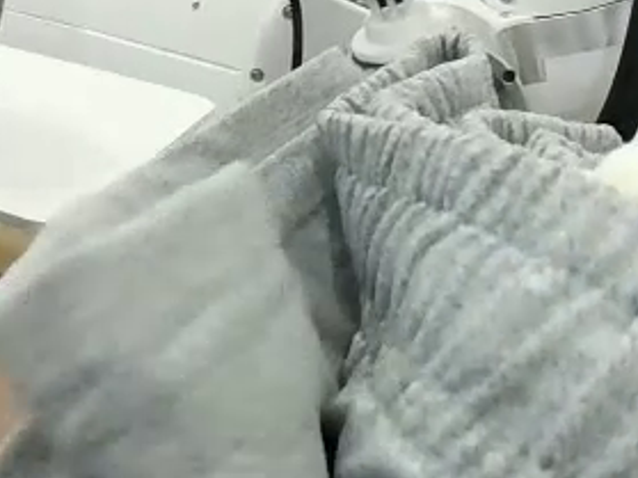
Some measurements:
<question>Would you say the surface at <158, 387> sits under 1 in away from the camera? (Y/N)</question>
<answer>N</answer>
<question>Depth check: is the surface at <12, 415> in front of the surface at <243, 440> from the camera's point of view? (Y/N)</question>
<answer>N</answer>
<question>How far does the surface at <243, 440> sit from the surface at <92, 40> (inches)?</question>
<answer>72.1 in</answer>
<question>I'm trying to tell which is farther from the camera, the surface at <58, 136> or the surface at <60, 33>.</question>
<answer>The surface at <60, 33></answer>
<question>I'd like the distance from the camera to the surface at <92, 40>. Use inches.</question>
<answer>70.1 in</answer>
